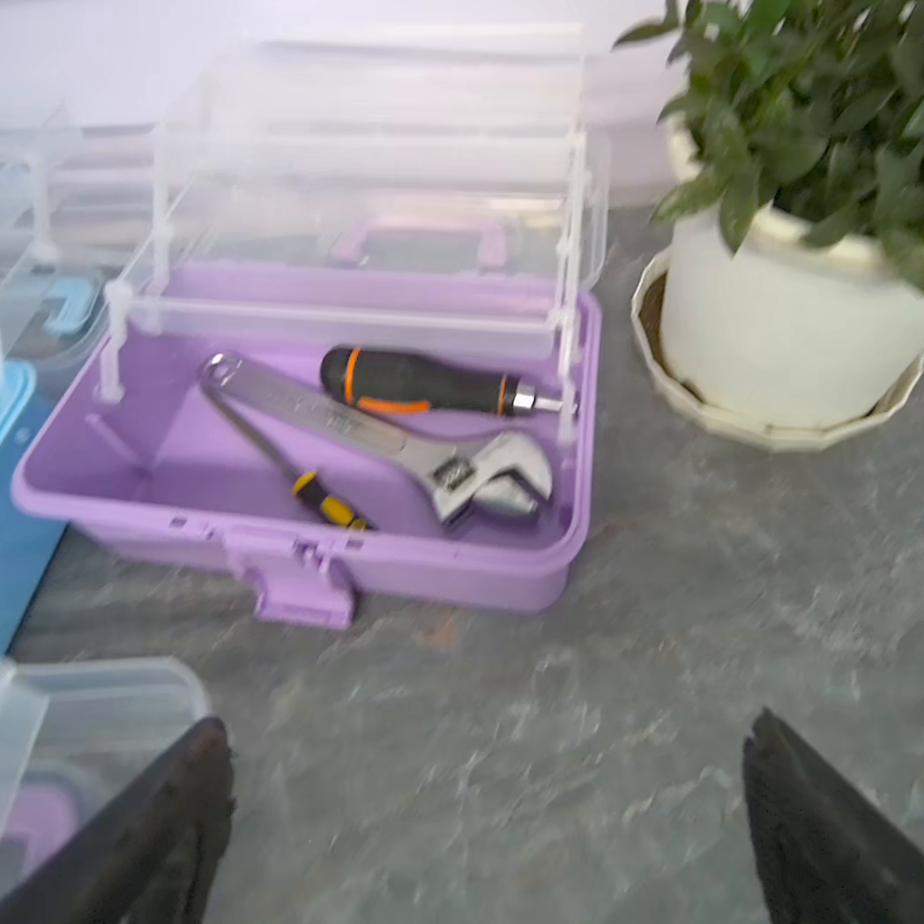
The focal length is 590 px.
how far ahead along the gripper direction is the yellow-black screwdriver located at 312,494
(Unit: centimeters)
21.9 centimeters in the pointing direction.
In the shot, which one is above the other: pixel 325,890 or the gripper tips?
In the shot, the gripper tips are above pixel 325,890.
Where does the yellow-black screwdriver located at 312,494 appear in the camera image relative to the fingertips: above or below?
In the camera image, the yellow-black screwdriver located at 312,494 is above the fingertips.
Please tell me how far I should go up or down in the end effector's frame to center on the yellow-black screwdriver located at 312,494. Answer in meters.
You'd move 0.096 meters down.
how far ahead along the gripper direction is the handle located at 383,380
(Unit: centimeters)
25.7 centimeters in the pointing direction.
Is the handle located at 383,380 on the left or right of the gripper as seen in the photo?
Confirmed: left.
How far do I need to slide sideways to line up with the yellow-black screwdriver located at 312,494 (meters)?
I'd say 0.097 meters to the left.
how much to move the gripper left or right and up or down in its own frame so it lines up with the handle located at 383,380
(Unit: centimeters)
It's 6.0 centimeters to the left and 4.7 centimeters down in the gripper's frame.
